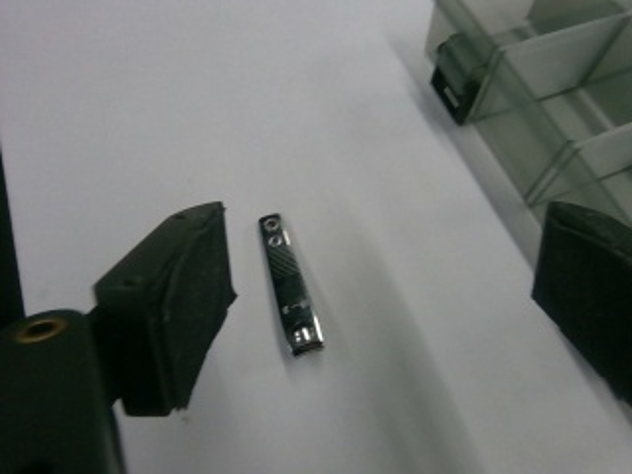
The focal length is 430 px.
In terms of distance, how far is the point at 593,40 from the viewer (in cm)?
16.9

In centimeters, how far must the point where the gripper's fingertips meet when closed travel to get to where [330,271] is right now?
5.4

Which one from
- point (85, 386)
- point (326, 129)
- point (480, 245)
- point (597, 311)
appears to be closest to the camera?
point (85, 386)

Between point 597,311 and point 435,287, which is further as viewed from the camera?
point 435,287

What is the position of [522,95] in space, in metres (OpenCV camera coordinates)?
(0.074, -0.051, 0.148)

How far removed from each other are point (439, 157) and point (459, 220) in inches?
1.25

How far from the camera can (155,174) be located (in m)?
0.186

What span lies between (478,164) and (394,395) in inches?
4.09

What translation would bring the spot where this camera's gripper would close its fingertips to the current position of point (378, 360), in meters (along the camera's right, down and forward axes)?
(0.003, 0.037, 0.037)

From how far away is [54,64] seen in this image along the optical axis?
8.45 inches

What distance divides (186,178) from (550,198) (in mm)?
145

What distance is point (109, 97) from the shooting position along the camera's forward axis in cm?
20.5

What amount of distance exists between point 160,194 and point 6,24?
0.443ft

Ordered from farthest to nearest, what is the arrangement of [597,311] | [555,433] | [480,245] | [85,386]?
[480,245] > [555,433] > [597,311] > [85,386]

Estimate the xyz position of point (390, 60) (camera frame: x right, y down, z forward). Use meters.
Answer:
(0.037, -0.088, 0.211)

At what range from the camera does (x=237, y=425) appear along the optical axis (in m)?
0.142

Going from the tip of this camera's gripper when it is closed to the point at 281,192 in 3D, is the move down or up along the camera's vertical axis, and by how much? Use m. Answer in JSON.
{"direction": "up", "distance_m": 0.025}

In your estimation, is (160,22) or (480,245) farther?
(160,22)

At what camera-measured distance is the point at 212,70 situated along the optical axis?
0.211 meters

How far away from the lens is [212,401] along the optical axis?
0.146 m

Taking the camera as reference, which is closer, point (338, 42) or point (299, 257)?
point (299, 257)

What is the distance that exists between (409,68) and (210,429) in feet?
0.587

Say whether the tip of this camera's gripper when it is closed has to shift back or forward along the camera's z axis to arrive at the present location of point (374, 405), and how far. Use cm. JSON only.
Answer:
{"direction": "forward", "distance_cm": 3.1}

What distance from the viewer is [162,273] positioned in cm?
7.4

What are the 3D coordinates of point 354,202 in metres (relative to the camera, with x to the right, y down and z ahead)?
(0.016, -0.014, 0.176)

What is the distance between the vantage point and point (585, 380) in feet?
0.464

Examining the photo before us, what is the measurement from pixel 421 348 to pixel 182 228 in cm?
9.8
